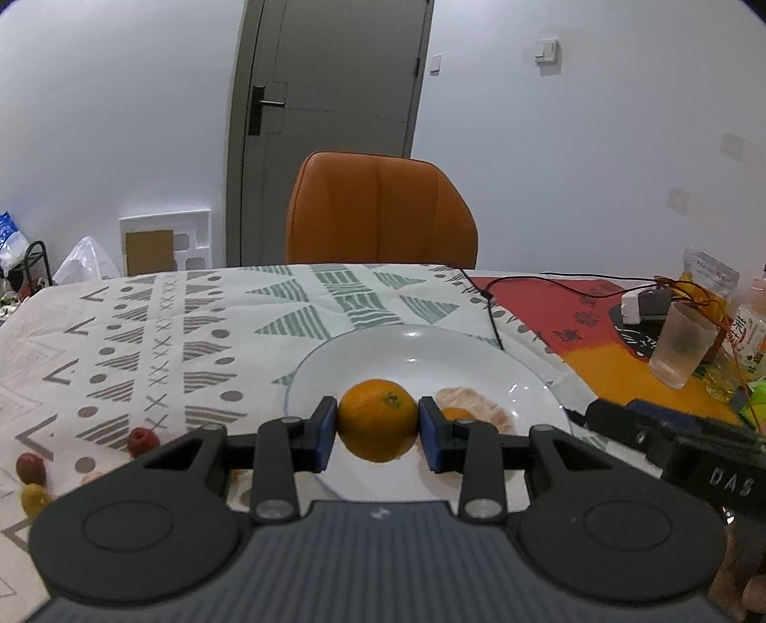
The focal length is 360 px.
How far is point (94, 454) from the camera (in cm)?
18.4
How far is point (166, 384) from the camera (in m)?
0.259
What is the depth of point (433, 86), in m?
1.451
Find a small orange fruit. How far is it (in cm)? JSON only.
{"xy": [376, 411], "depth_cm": 12.7}
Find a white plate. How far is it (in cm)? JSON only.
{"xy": [426, 360], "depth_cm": 32.0}
